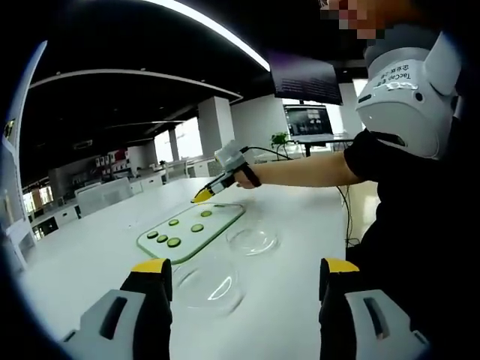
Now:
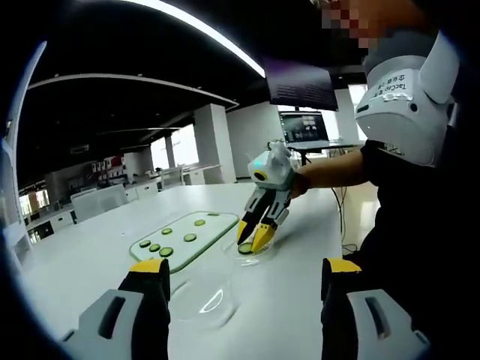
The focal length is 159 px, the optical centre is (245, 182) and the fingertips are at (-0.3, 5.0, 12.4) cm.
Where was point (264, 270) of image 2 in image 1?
[268, 260]
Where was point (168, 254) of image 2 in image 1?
[176, 244]
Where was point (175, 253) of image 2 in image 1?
[182, 243]
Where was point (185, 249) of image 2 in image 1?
[193, 239]
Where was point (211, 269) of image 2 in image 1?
[218, 258]
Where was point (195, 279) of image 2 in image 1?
[203, 268]
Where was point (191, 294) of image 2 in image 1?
[199, 283]
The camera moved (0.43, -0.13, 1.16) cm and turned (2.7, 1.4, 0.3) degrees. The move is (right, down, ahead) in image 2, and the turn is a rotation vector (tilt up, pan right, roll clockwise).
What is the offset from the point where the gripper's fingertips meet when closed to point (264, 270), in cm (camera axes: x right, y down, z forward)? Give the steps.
Match in image 1: (268, 260)
Lens distortion: too large to triangulate
Estimated depth ≈ 22.2 cm
Right of the camera ≈ 3.0 cm
Down from the camera ≈ 13.8 cm
Offset = (right, down, depth) - fingertips = (3.0, 13.8, 22.2) - (-0.3, 5.0, 12.4) = (3.3, 8.8, 9.8) cm
Between the fingers? no
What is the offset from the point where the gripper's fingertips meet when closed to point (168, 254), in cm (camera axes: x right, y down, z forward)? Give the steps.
Match in image 1: (176, 244)
Lens distortion: too large to triangulate
Estimated depth ≈ 27.5 cm
Right of the camera ≈ -15.8 cm
Down from the camera ≈ 14.8 cm
Offset = (right, down, depth) - fingertips = (-15.8, 14.8, 27.5) - (-0.3, 5.0, 12.4) = (-15.5, 9.8, 15.1) cm
Between the fingers? no
